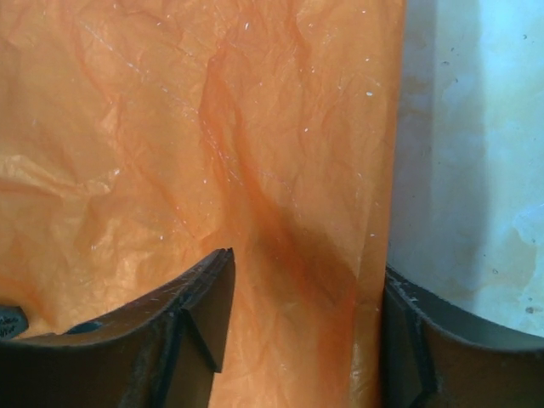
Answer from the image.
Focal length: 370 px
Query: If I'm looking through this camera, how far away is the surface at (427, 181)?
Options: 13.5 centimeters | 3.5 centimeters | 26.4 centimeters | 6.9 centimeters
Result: 13.5 centimeters
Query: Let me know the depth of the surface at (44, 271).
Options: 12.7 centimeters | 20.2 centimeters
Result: 20.2 centimeters
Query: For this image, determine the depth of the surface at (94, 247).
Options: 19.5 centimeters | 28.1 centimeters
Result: 19.5 centimeters
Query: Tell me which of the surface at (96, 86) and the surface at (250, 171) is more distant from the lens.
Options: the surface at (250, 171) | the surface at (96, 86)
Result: the surface at (96, 86)
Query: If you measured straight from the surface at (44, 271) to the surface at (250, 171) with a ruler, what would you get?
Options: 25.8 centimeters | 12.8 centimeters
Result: 12.8 centimeters
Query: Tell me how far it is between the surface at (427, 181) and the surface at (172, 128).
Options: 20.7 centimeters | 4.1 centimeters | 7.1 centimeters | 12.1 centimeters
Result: 12.1 centimeters
